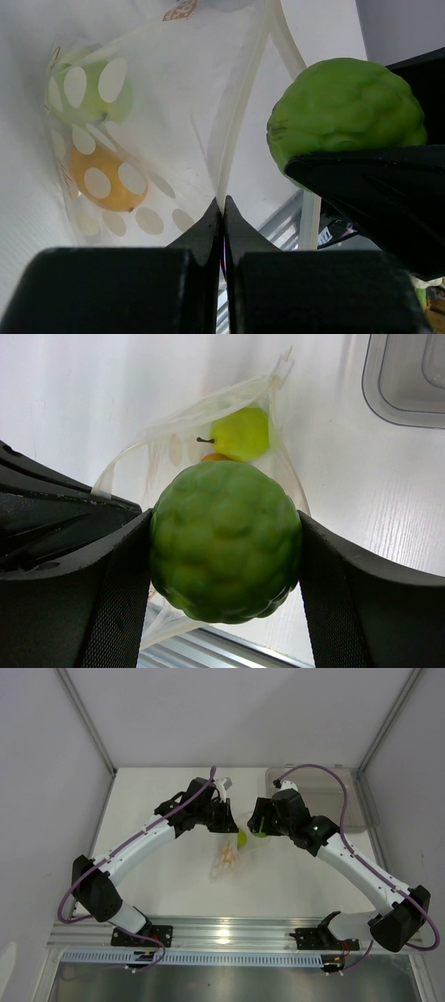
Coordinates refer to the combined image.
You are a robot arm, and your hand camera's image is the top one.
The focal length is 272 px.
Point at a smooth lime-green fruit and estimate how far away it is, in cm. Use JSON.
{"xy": [86, 94], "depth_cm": 27.9}
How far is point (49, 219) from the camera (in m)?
0.286
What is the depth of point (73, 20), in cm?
27.8
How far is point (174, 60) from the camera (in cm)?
34.1
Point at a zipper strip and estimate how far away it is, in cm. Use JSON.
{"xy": [245, 103], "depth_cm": 40.9}
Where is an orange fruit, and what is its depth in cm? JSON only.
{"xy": [104, 177], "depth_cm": 29.9}
